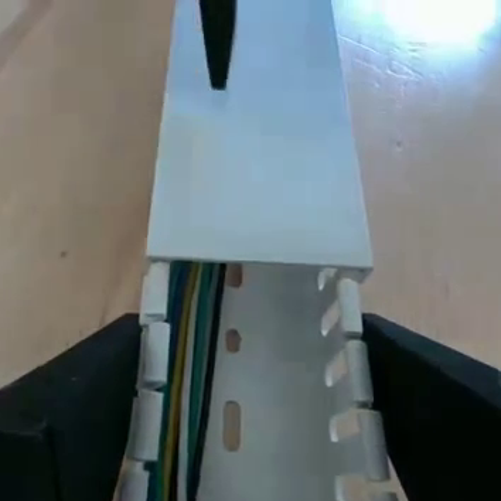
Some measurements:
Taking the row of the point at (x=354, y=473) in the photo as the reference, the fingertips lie above it.
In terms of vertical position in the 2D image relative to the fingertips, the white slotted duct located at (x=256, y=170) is further up.
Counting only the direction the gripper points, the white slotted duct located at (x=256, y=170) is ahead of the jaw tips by 0.6 inches.
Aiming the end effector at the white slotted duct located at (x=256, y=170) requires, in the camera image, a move up.
